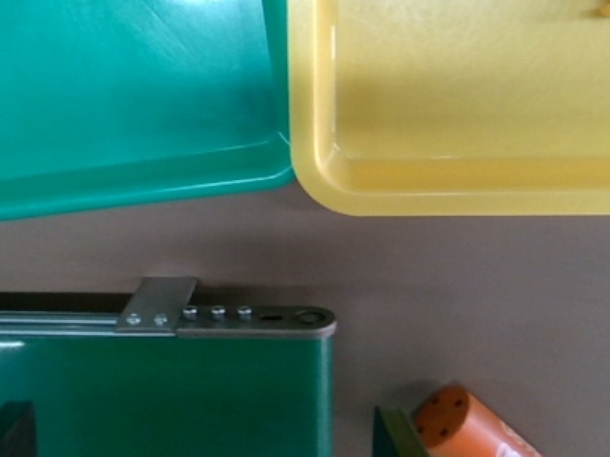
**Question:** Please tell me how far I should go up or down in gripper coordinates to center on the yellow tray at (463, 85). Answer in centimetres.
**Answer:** Go 11.0 cm up.

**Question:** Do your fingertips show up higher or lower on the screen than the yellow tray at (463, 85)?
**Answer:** In the picture, the fingertips appear lower than the yellow tray at (463, 85).

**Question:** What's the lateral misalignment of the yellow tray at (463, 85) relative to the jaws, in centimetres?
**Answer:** Close to 12.8 cm right.

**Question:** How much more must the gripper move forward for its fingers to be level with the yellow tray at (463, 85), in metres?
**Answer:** I'd say 0.158 m.

